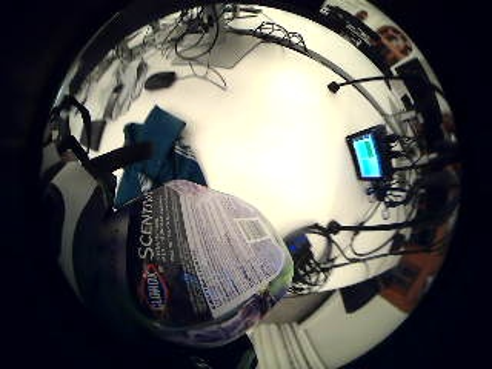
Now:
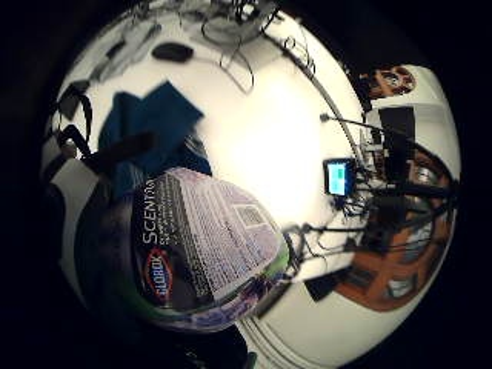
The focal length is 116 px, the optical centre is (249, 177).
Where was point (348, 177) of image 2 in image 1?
[378, 151]
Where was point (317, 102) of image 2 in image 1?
[321, 74]
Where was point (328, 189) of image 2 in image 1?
[359, 173]
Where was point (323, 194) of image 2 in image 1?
[355, 180]
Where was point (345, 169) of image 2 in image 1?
[373, 142]
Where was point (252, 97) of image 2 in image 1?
[236, 91]
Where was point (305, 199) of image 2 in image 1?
[326, 189]
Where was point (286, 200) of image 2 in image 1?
[298, 193]
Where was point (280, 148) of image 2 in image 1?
[278, 132]
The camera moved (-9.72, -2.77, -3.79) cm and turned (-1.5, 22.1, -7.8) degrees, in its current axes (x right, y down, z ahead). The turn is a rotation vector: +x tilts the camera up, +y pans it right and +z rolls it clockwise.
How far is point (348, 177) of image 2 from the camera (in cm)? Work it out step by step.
In image 1: (378, 151)
Lens distortion: too large to triangulate
Estimated depth: about 30.2 cm
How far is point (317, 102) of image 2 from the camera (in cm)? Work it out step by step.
In image 1: (321, 74)
Lens distortion: too large to triangulate
Estimated depth: about 35.5 cm
